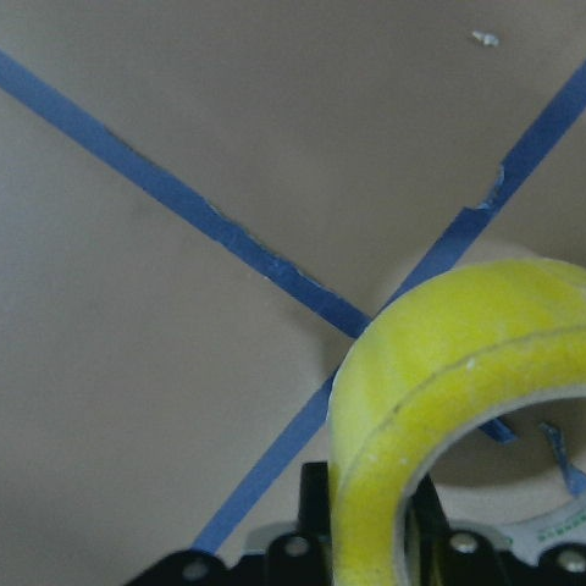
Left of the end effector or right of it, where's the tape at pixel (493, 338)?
right

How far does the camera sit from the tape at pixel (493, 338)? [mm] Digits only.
122

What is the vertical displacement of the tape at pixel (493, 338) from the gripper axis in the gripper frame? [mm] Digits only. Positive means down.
-52

